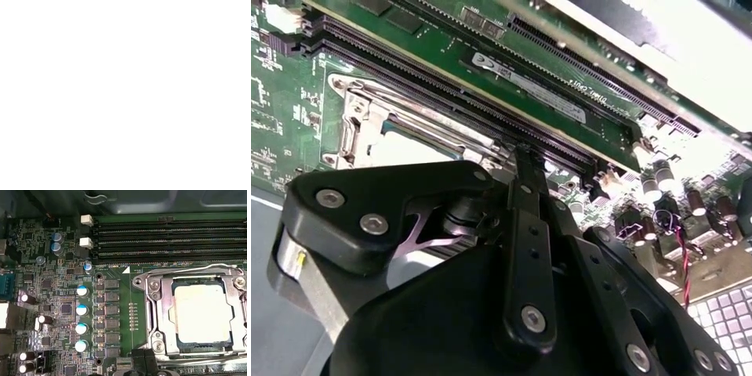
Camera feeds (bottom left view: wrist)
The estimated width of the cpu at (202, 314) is 45 mm.
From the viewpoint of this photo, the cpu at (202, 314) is 168 mm away.
